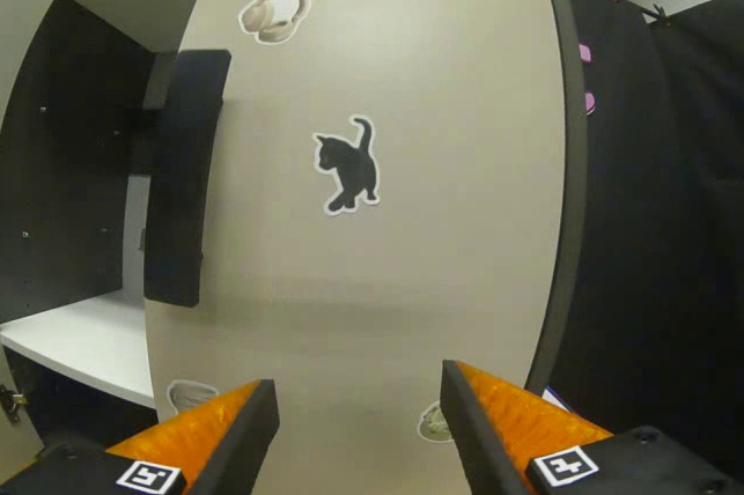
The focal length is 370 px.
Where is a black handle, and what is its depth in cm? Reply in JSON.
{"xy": [199, 73], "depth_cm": 16.7}
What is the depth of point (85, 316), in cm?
36.9
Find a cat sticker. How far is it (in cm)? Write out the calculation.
Pixel: (343, 156)
Endpoints: (316, 168), (375, 161)
Size in pixels = √((375 - 316)² + (168 - 161)²) = 59 px
Actual size ≈ 3.4 cm
Distance from the camera = focal length × actual size / size in pixels = 370 × 3.4 / 59 = 21.3 cm
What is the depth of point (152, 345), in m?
0.211
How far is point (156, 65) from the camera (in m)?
0.511
